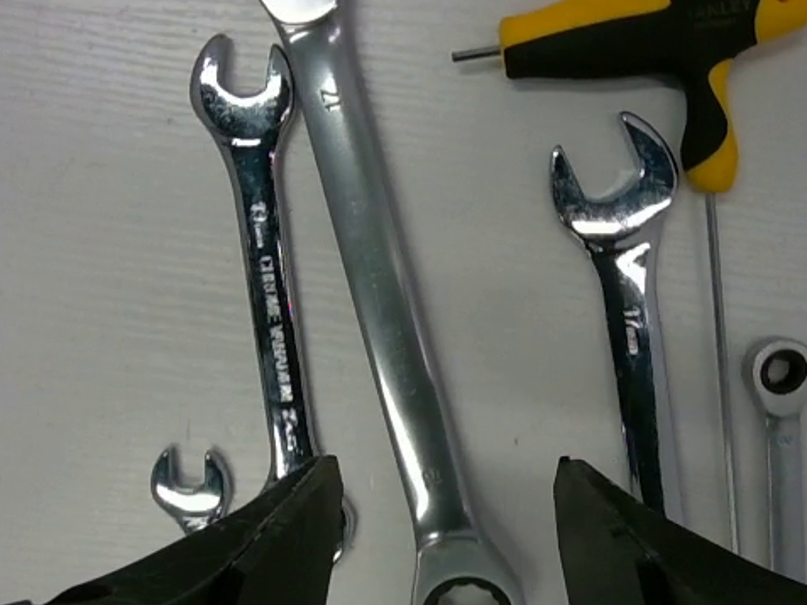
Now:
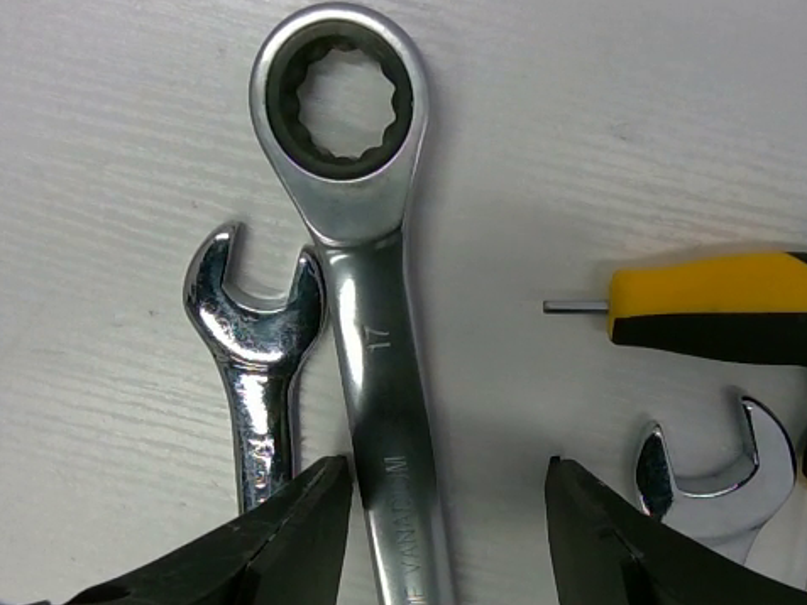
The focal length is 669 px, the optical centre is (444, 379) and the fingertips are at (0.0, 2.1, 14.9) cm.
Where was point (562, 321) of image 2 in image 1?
[470, 71]
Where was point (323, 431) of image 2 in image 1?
[302, 190]
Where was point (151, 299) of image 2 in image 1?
[167, 109]
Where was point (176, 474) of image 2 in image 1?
[196, 252]
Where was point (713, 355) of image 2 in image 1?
[586, 76]
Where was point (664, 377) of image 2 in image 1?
[557, 108]
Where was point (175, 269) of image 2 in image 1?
[181, 80]
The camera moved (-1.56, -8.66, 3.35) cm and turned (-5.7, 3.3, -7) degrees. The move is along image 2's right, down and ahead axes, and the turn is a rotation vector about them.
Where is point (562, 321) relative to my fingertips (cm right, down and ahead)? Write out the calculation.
In image 1: (470, 71)
Lens distortion: small
With the camera's turn undone = (470, 71) rotated by (5.7, -3.3, 7) degrees = (475, -9)
Parallax in y = -9 - 321 = -330 px
Pixels from centre = -9 - 379 = -388 px
Depth = (focal length * move down - pixels from centre * move ahead) / parallax = (669 * (-8.66) - (-388) * 3.35) / (-330) = (-5793.54 - (-1299.8)) / (-330) = -4493.74 / (-330) = 13.6 cm
Right of the camera = (x - centre x) * depth / focal length = (562 - 444) * 13.6 / 669 = 2.4 cm
Down from the camera = (y - centre y) * depth / focal length = (321 - 379) * 13.6 / 669 = -1.2 cm
Offset = (right, down, depth) - fingertips = (2.4, -1.2, 13.6) - (0.0, 2.1, 14.9) = (2.4, -3.3, -1.3) cm
Between the fingers? no
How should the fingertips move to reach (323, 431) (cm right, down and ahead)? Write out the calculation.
In image 1: (302, 190)
Lens distortion: small
With the camera's turn undone = (302, 190) rotated by (5.7, -3.3, 7) degrees = (285, 93)
Parallax in y = 93 - 431 = -338 px
Pixels from centre = 93 - 379 = -286 px
Depth = (focal length * move down - pixels from centre * move ahead) / parallax = (669 * (-8.66) - (-286) * 3.35) / (-338) = (-5793.54 - (-958.1)) / (-338) = -4835.44 / (-338) = 14.3 cm
Right of the camera = (x - centre x) * depth / focal length = (323 - 444) * 14.3 / 669 = -2.6 cm
Down from the camera = (y - centre y) * depth / focal length = (431 - 379) * 14.3 / 669 = 1.1 cm
Offset = (right, down, depth) - fingertips = (-2.6, 1.1, 14.3) - (0.0, 2.1, 14.9) = (-2.6, -1.0, -0.6) cm
Between the fingers? maybe
